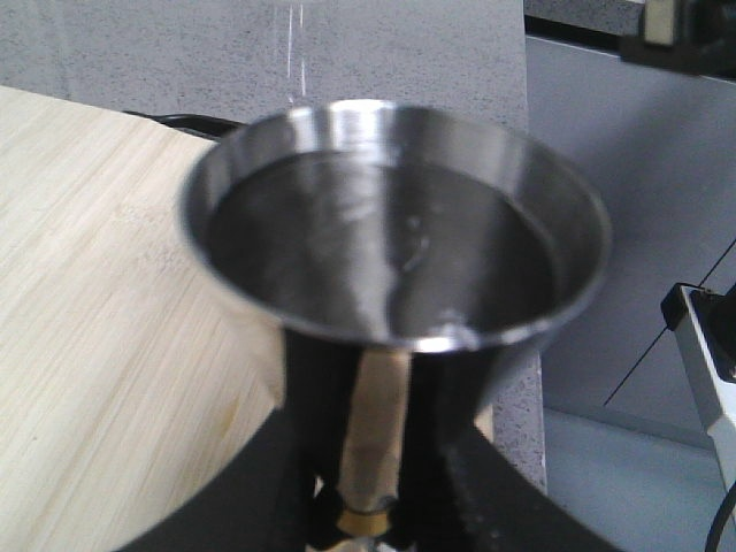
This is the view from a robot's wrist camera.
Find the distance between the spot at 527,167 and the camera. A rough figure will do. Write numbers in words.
eighty-eight millimetres
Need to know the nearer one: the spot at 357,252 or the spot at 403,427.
the spot at 403,427
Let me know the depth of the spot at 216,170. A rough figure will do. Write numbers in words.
eighty-three millimetres
